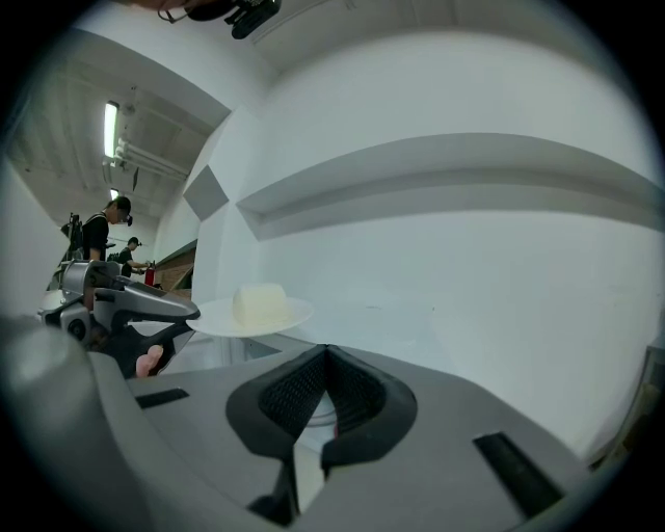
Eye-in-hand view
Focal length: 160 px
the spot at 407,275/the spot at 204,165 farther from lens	The spot at 204,165
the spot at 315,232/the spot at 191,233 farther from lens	The spot at 191,233
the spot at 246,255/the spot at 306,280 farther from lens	The spot at 246,255
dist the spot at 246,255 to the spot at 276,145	52.1 cm
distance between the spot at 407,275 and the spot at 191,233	157.4 cm
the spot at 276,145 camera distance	56.8 cm
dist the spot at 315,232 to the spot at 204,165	63.8 cm
